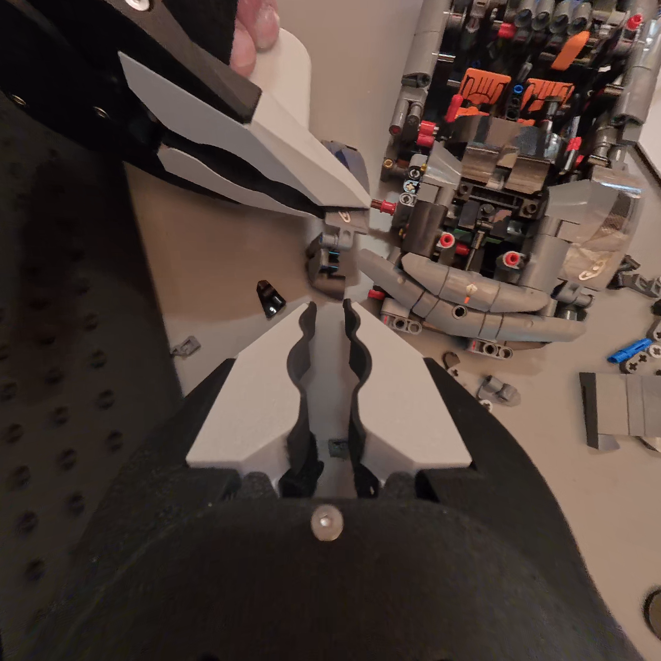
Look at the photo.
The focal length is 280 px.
est. distance the red pin at (384, 205) to the black slope at (270, 298) (cm) = 8.6
distance the spot at (209, 201) to the small grey clip at (186, 347) (cm) = 9.7
the blue pin at (629, 354) range from camera (cm) = 15.5
depth to the small grey clip at (186, 347) (cm) = 16.3
the red pin at (384, 205) depth value (cm) = 16.0
distance from camera to the black perforated board at (53, 357) (cm) = 14.4
